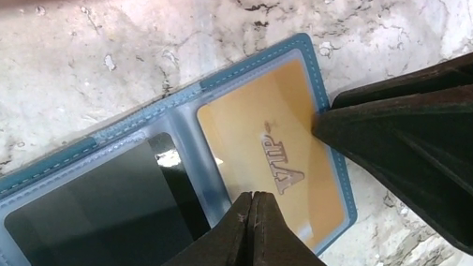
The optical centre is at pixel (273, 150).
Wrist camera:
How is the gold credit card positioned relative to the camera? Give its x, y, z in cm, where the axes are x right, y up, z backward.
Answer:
(-0.7, 1.2, -16.8)
